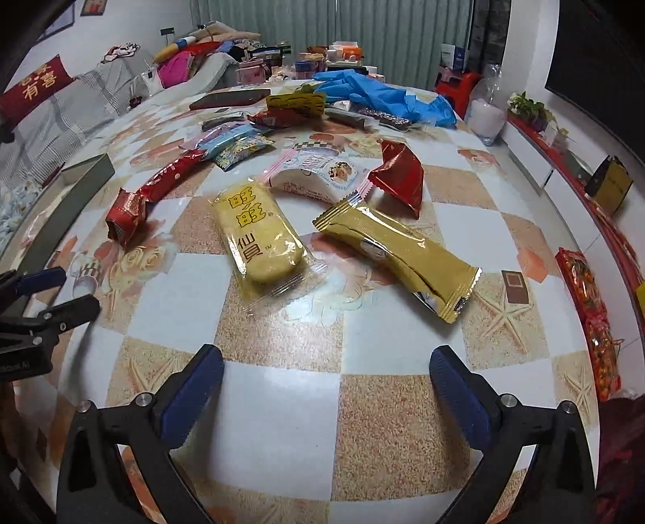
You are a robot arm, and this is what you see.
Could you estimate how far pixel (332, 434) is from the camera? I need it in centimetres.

9.1 cm

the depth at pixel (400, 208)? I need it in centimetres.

16.9 cm

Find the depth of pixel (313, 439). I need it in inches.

3.5 in

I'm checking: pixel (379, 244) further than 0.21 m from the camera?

Nope

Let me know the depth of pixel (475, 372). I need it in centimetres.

10.3 cm

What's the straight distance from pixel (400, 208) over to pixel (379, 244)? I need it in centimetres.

5.7 cm

